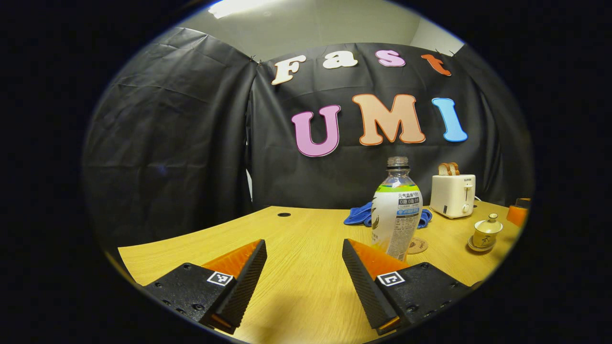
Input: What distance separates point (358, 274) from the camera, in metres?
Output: 0.085 metres or so.
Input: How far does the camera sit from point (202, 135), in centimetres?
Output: Roughly 64.9 centimetres from the viewpoint.
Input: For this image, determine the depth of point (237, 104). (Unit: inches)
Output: 33.3 inches, roughly.
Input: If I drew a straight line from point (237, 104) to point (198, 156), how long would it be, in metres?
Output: approx 0.485 metres
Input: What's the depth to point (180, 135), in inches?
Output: Approximately 21.0 inches.
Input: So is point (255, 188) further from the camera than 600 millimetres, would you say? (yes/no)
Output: Yes.
